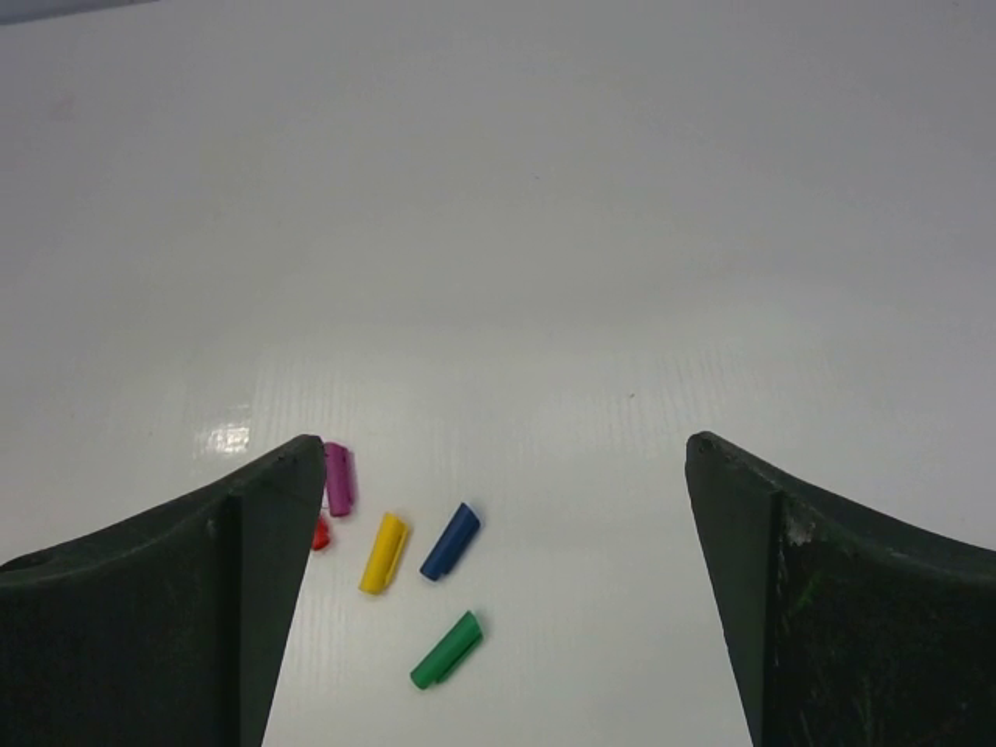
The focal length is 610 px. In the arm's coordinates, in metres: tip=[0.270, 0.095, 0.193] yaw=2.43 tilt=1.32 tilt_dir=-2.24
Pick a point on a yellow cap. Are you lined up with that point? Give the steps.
Yellow cap: pixel (392, 533)
Going straight down, the gripper lands at: (563, 554)
Error right in the image ~ -0.089 m
Error up in the image ~ 0.011 m
Image right, in the arm's axes = (cos(yaw), sin(yaw)) = (cos(2.43), sin(2.43)) = (-0.757, 0.653)
Image up, in the arm's axes = (-sin(yaw), cos(yaw)) = (-0.653, -0.757)
Move = error right * image right + error up * image up = -0.089 * (-0.757, 0.653) + 0.011 * (-0.653, -0.757) = (0.060, -0.066) m
Goal = tip + move = (0.270, 0.095) + (0.060, -0.066) = (0.330, 0.029) m
Length of the move = sqrt(0.060**2 + (-0.066)**2) = 0.089 m
Lined up (within 0.02 m)? 0.089 >= 0.02, so no
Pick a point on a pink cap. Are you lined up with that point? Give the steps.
Pink cap: pixel (340, 466)
Going straight down, the gripper lands at: (563, 554)
Error right in the image ~ -0.123 m
Error up in the image ~ 0.050 m
Image right, in the arm's axes = (cos(yaw), sin(yaw)) = (cos(2.43), sin(2.43)) = (-0.757, 0.653)
Image up, in the arm's axes = (-sin(yaw), cos(yaw)) = (-0.653, -0.757)
Move = error right * image right + error up * image up = -0.123 * (-0.757, 0.653) + 0.050 * (-0.653, -0.757) = (0.060, -0.118) m
Goal = tip + move = (0.270, 0.095) + (0.060, -0.118) = (0.330, -0.023) m
Length of the move = sqrt(0.060**2 + (-0.118)**2) = 0.132 m
Lined up (within 0.02 m)? 0.132 >= 0.02, so no
